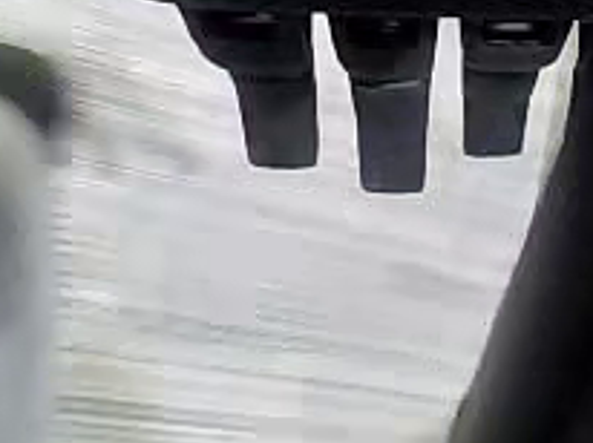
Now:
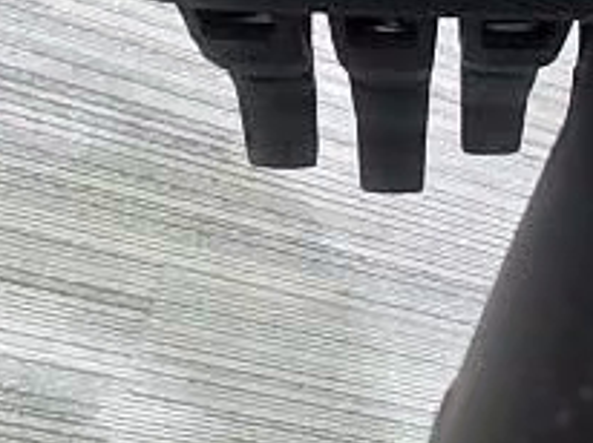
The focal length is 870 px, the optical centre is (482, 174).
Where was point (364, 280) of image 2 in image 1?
out of view
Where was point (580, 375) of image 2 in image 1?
on the gripper
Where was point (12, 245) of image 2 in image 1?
out of view
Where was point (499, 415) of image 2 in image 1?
on the gripper
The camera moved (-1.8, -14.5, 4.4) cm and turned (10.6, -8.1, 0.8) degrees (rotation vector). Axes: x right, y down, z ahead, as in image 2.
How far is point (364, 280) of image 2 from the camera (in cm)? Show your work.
Match in image 1: out of view, so can't triangulate
Depth by eye ≈ 64.9 cm
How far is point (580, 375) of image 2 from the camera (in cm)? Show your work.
Match in image 1: it moves with the camera, so can't triangulate
Depth by eye ≈ 6.9 cm
